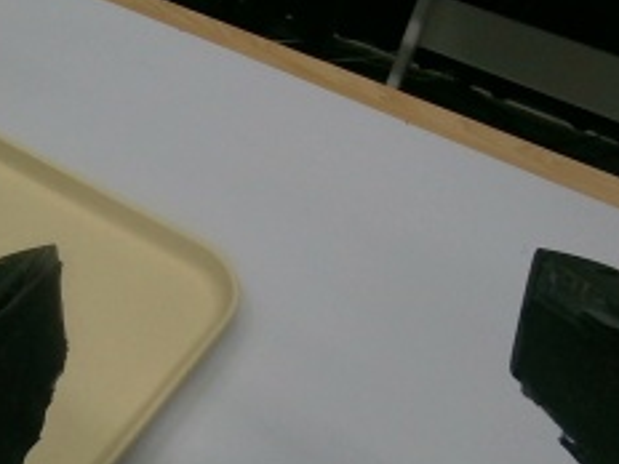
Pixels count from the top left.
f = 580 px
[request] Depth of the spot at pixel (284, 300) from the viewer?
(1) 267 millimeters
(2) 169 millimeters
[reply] 1
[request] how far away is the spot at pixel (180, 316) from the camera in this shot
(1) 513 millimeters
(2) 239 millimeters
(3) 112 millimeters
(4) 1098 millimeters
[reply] 2
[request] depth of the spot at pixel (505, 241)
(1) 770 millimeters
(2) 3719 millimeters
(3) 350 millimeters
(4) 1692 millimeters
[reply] 3
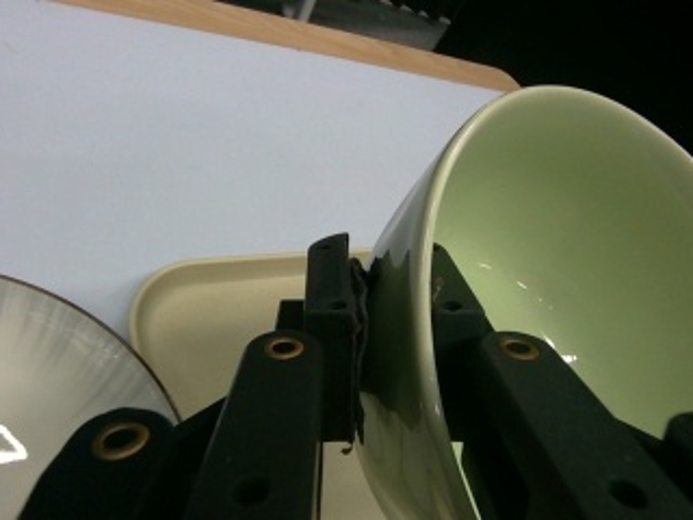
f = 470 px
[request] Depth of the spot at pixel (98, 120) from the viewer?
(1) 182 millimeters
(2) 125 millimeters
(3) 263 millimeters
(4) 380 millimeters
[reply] 3
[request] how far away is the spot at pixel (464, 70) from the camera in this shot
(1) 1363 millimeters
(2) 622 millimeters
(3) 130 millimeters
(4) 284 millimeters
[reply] 2
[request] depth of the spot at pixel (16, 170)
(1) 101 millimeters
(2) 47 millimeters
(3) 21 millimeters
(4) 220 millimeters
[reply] 4
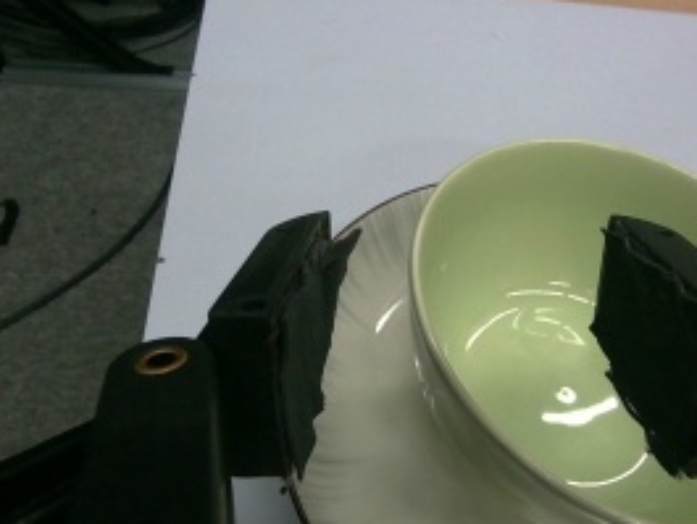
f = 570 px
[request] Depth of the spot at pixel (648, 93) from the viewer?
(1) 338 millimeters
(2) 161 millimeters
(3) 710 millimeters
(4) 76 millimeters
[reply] 1
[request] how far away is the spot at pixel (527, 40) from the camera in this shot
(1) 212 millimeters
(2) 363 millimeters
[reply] 2
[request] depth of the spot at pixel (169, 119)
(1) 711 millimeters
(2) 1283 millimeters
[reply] 2
